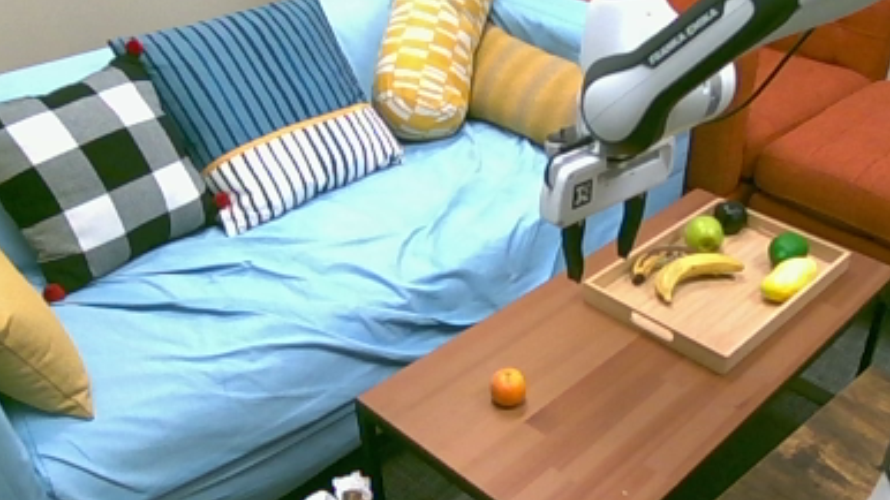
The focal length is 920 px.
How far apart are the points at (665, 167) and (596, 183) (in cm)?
12.5
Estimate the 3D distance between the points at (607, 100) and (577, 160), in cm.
15.4
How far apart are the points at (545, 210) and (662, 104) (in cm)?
23.5
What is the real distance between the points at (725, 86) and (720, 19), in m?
0.16
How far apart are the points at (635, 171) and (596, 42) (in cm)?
18.2
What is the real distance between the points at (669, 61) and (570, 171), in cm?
21.6
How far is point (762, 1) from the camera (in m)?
0.77
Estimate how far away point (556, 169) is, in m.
1.02
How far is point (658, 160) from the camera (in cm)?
112.2
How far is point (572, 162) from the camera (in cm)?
102.2
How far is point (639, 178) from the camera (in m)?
1.11
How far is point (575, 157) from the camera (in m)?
1.03
